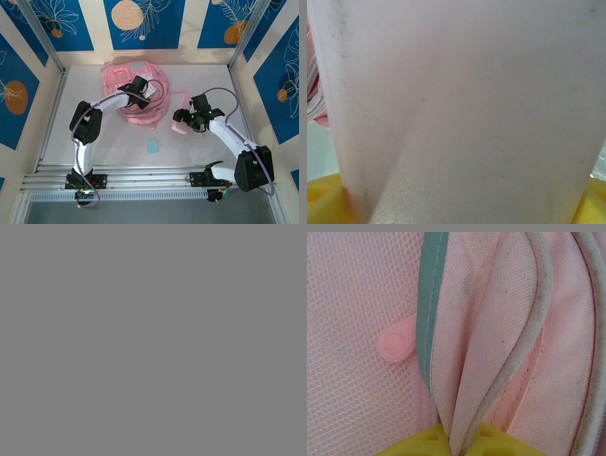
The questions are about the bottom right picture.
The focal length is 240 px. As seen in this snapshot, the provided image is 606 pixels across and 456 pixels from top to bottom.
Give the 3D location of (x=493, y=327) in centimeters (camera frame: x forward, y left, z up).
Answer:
(7.9, -1.2, 0.5)

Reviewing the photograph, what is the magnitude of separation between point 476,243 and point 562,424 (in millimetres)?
76

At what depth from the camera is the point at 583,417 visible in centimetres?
9.5

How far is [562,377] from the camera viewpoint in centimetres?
9.4

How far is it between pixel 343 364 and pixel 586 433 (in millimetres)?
99

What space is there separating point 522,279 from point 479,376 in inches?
1.40

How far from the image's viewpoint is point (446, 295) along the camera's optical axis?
83 millimetres

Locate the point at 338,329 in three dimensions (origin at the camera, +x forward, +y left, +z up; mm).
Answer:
(96, 47, 6)

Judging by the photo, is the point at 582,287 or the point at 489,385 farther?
the point at 582,287

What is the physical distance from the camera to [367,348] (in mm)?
95

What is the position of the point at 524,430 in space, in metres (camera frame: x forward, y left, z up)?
(0.091, -0.026, -0.033)

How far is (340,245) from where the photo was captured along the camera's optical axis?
98mm

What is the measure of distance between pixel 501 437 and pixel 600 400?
1.84 inches

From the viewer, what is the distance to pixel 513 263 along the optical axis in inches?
3.23

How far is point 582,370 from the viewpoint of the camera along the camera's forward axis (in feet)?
0.315

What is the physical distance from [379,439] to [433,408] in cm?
2.5

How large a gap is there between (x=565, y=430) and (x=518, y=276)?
0.062 m

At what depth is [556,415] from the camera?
0.093 metres

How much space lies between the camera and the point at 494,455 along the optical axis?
0.072 metres
